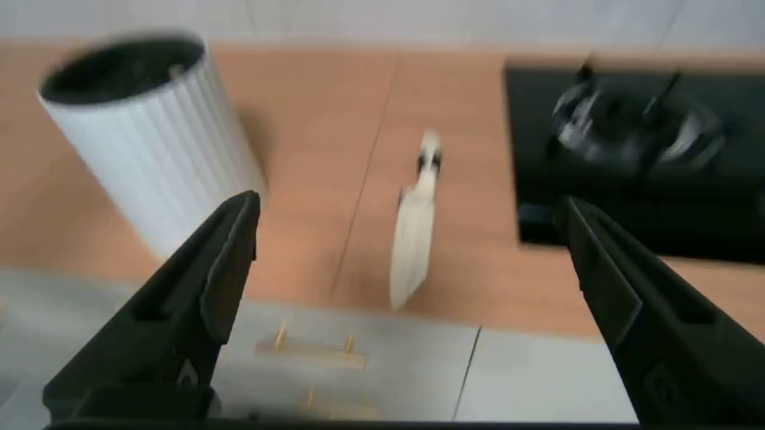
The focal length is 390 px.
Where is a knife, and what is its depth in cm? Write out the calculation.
Position in the image: (411, 239)
Edges: (396, 218), (433, 223)
Apparent size = √((433 − 396)² + (223 − 218)²) = 37 px
Physical size ≈ 4.4 cm
Distance from the camera = focal length × physical size / apparent size = 390 × 4.4 / 37 = 46.4 cm
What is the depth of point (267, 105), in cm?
65.8
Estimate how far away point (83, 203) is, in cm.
53.0
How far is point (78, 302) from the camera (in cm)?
50.3
